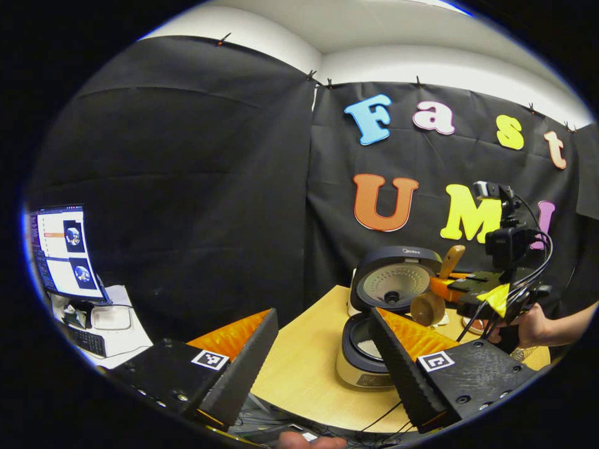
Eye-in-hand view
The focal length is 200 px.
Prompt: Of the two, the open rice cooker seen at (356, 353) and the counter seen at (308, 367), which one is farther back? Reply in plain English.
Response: In this photo, of the open rice cooker seen at (356, 353) and the counter seen at (308, 367), the more distant one is the counter.

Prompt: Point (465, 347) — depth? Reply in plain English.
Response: The camera sees point (465, 347) at a depth of 0.052 m.

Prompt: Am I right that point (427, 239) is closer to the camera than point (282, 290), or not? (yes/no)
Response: Yes.

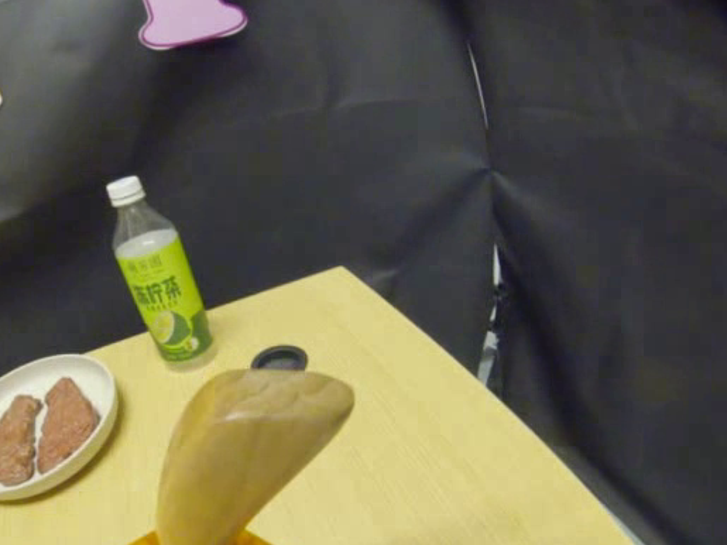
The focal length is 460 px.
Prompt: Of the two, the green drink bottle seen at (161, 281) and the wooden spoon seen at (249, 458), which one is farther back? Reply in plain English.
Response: In this photo, of the green drink bottle seen at (161, 281) and the wooden spoon seen at (249, 458), the more distant one is the green drink bottle.

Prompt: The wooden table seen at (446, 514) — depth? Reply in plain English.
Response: The camera sees the wooden table seen at (446, 514) at a depth of 0.258 m.

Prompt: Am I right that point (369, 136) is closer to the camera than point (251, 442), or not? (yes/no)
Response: No.

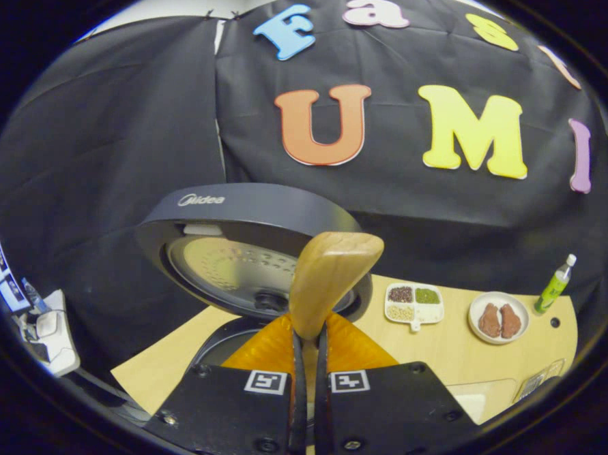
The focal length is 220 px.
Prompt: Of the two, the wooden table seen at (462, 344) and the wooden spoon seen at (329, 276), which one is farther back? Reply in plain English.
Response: In this photo, of the wooden table seen at (462, 344) and the wooden spoon seen at (329, 276), the more distant one is the wooden table.

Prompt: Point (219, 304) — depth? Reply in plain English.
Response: The camera sees point (219, 304) at a depth of 0.267 m.

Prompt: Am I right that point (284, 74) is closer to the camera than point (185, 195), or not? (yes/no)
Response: No.

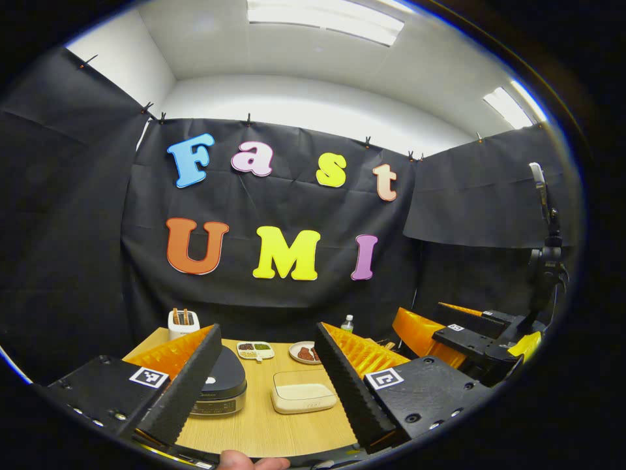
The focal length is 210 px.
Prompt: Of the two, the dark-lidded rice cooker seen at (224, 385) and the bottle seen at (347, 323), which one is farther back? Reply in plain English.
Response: In this photo, of the dark-lidded rice cooker seen at (224, 385) and the bottle seen at (347, 323), the more distant one is the bottle.

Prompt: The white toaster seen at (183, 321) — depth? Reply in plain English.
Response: The camera sees the white toaster seen at (183, 321) at a depth of 0.609 m.

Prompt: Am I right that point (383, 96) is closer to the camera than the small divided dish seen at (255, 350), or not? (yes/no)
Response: No.

